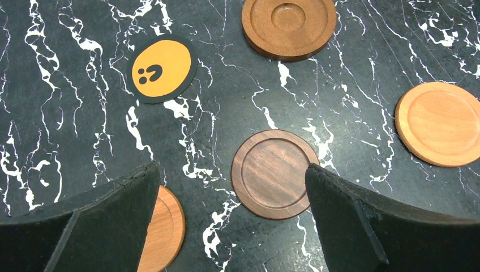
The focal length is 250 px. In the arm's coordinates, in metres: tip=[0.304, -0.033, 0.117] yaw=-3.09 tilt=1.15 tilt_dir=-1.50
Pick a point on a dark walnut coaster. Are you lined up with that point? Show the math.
Dark walnut coaster: at (274, 157)
Going straight down, the gripper lands at: (236, 182)
Error right in the picture ≈ 0.038 m
Error up in the picture ≈ 0.024 m
Picture right, in the arm's axes = (cos(yaw), sin(yaw)) = (cos(-3.09), sin(-3.09)) = (-0.999, -0.052)
Picture up, in the arm's axes = (-sin(yaw), cos(yaw)) = (0.052, -0.999)
Move = error right × picture right + error up × picture up = 0.038 × (-0.999, -0.052) + 0.024 × (0.052, -0.999) = (-0.037, -0.026) m
New position = tip + move = (0.304, -0.033) + (-0.037, -0.026) = (0.267, -0.059) m
Length of the move = √((-0.037)² + (-0.026)²) = 0.045 m
Lined up (within 0.02 m)? 0.045 ≥ 0.02, so no
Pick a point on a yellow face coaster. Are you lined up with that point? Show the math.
Yellow face coaster: at (164, 62)
Going straight down, the gripper lands at: (236, 182)
Error right in the picture ≈ -0.085 m
Error up in the picture ≈ 0.140 m
Picture right, in the arm's axes = (cos(yaw), sin(yaw)) = (cos(-3.09), sin(-3.09)) = (-0.999, -0.052)
Picture up, in the arm's axes = (-sin(yaw), cos(yaw)) = (0.052, -0.999)
Move = error right × picture right + error up × picture up = -0.085 × (-0.999, -0.052) + 0.140 × (0.052, -0.999) = (0.092, -0.135) m
New position = tip + move = (0.304, -0.033) + (0.092, -0.135) = (0.396, -0.168) m
Length of the move = √(0.092² + (-0.135)²) = 0.163 m
Lined up (within 0.02 m)? 0.163 ≥ 0.02, so no
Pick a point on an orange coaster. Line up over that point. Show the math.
Orange coaster: at (437, 113)
Going straight down, the gripper lands at: (236, 182)
Error right in the picture ≈ 0.208 m
Error up in the picture ≈ 0.068 m
Picture right, in the arm's axes = (cos(yaw), sin(yaw)) = (cos(-3.09), sin(-3.09)) = (-0.999, -0.052)
Picture up, in the arm's axes = (-sin(yaw), cos(yaw)) = (0.052, -0.999)
Move = error right × picture right + error up × picture up = 0.208 × (-0.999, -0.052) + 0.068 × (0.052, -0.999) = (-0.204, -0.079) m
New position = tip + move = (0.304, -0.033) + (-0.204, -0.079) = (0.100, -0.112) m
Length of the move = √((-0.204)² + (-0.079)²) = 0.219 m
Lined up before the move (within 0.02 m)? 0.219 ≥ 0.02, so no
